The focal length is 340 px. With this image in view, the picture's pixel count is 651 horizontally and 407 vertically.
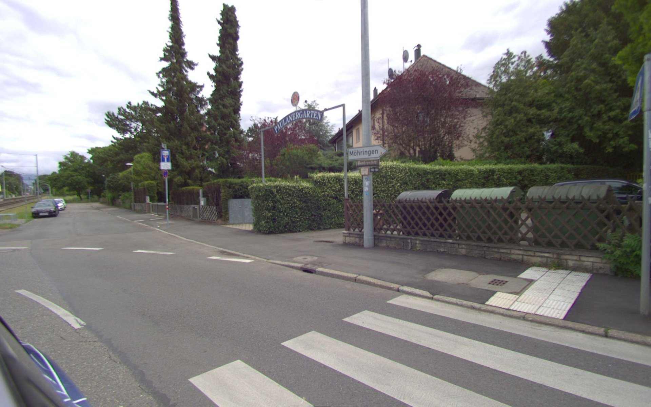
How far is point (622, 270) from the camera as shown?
5.29 m

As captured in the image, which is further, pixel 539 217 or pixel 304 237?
pixel 304 237

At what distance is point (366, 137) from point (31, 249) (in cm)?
2195

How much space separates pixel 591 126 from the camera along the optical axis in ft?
54.8

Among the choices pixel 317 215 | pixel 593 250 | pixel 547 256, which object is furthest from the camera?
pixel 317 215

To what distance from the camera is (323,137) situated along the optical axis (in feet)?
166

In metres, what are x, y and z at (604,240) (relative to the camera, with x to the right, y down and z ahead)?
(4.66, 0.60, 5.54)

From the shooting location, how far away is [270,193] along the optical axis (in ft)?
42.7

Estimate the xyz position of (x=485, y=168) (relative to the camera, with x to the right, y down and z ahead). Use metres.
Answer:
(7.33, -1.46, 15.04)

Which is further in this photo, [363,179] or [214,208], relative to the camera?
[214,208]

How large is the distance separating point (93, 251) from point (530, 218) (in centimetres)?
1171

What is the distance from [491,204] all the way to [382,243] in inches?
114

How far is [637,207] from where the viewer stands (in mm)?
5334

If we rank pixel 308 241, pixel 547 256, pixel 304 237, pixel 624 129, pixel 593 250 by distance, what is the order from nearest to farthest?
pixel 593 250
pixel 547 256
pixel 308 241
pixel 304 237
pixel 624 129

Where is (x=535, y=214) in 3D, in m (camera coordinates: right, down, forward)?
(3.97, 0.22, 6.26)

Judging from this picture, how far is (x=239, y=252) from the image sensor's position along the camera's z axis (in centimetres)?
974

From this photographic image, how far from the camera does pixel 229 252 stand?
9.79m

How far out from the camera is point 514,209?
7004 mm

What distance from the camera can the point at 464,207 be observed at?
7.39m

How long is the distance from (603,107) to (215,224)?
1943cm

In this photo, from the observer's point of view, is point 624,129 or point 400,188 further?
point 624,129

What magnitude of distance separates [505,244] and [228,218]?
13621 mm

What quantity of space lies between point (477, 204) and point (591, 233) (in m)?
1.94
